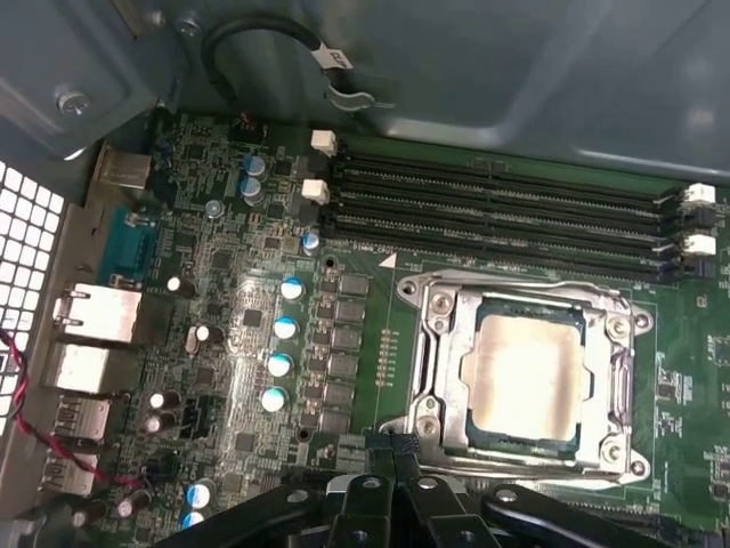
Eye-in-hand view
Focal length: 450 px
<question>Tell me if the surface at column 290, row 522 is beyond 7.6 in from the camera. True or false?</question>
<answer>false</answer>
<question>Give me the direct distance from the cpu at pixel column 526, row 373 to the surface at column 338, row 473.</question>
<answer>roughly 3.1 in</answer>
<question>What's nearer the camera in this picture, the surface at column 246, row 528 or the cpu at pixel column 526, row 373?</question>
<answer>the surface at column 246, row 528</answer>
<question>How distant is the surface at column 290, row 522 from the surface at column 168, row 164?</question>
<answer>roughly 5.9 in</answer>
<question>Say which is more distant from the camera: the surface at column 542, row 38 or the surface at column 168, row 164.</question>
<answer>the surface at column 168, row 164</answer>
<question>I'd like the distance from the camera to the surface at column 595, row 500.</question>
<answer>roughly 6.6 in</answer>
